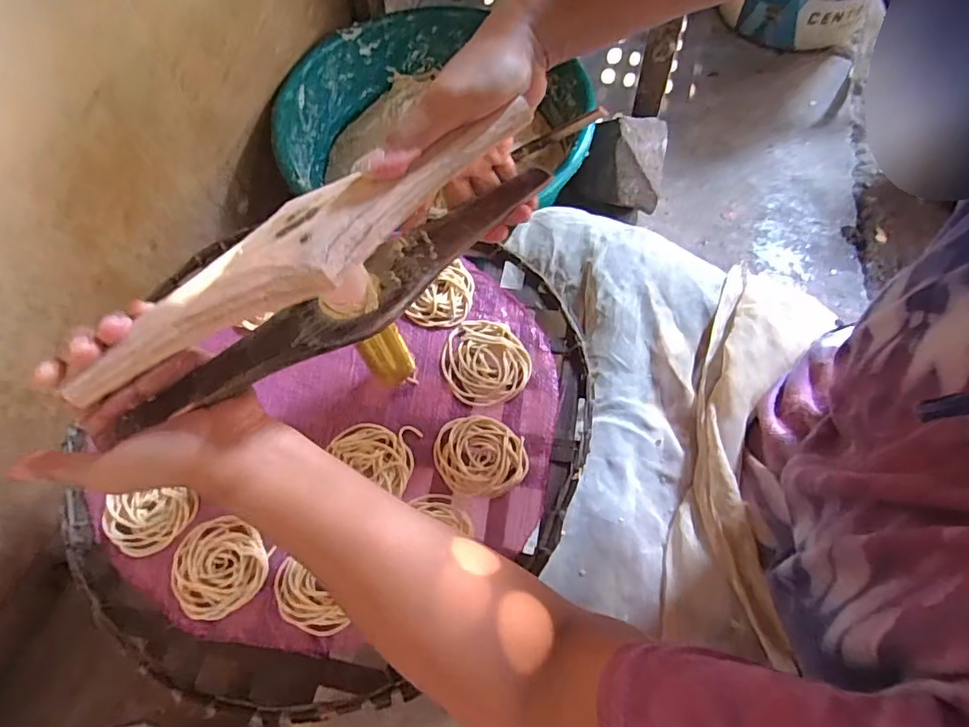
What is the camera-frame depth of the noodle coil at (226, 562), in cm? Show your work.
Edges: (220, 516), (220, 620)
Real size across the line of sight ~ 7.2 cm
Size in pixels = 620 - 516 = 104 px
Focal length ~ 530 px
Depth = focal length * real size / size in pixels = 530 * 7.2 / 104 = 36.7 cm
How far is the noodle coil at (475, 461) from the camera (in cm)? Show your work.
Edges: (432, 457), (528, 457)
Real size across the line of sight ~ 7.2 cm
Size in pixels = 528 - 432 = 96 px
Depth = focal length * real size / size in pixels = 530 * 7.2 / 96 = 39.8 cm
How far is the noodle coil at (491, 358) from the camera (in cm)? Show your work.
Edges: (439, 363), (532, 363)
Real size across the line of sight ~ 7.6 cm
Size in pixels = 532 - 439 = 93 px
Depth = focal length * real size / size in pixels = 530 * 7.6 / 93 = 43.3 cm
